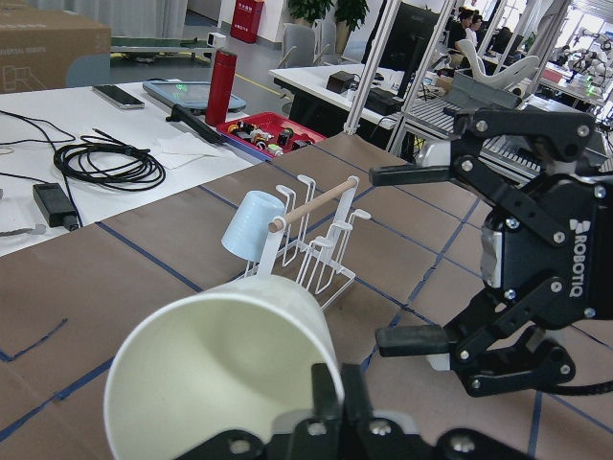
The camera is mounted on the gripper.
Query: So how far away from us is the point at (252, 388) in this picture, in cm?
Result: 21 centimeters
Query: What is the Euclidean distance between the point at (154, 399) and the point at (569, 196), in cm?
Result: 20 centimeters
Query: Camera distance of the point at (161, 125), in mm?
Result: 1279 millimeters
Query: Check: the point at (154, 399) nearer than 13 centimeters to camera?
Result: no
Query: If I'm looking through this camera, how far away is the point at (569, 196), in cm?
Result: 20 centimeters
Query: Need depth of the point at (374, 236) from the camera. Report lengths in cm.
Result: 95 centimeters
